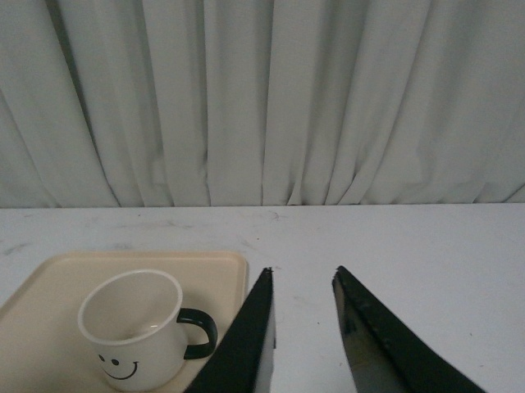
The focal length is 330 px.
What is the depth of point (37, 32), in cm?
43.8
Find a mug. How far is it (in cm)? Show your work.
Location: (132, 317)
Edge pixels: (113, 277), (175, 374)
Apparent size = sqrt((175 - 113)**2 + (374 - 277)**2) = 115 px
Real size ~ 11.5 cm
Depth = focal length * real size / apparent size = 330 * 11.5 / 115 = 33.0 cm
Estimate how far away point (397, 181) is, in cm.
58.9
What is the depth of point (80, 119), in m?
0.51
